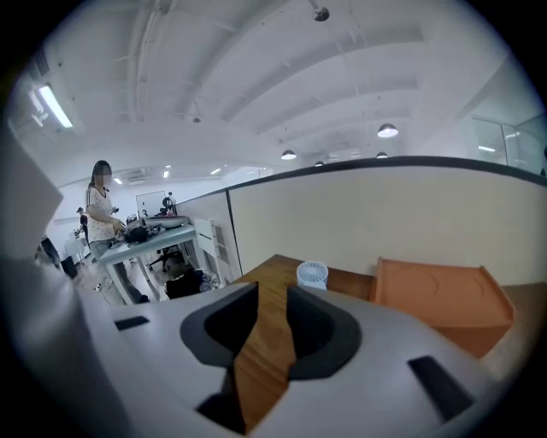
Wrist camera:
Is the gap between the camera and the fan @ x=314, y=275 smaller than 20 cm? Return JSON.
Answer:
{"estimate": false}
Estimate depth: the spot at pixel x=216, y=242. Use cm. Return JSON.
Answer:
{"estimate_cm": 70.4}
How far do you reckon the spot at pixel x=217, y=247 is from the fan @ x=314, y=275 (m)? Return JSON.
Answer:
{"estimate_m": 0.621}
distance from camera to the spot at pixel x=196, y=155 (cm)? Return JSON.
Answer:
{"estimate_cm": 312.5}
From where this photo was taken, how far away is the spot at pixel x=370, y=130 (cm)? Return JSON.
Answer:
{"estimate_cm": 321.5}
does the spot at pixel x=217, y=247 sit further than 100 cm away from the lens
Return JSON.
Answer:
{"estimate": false}
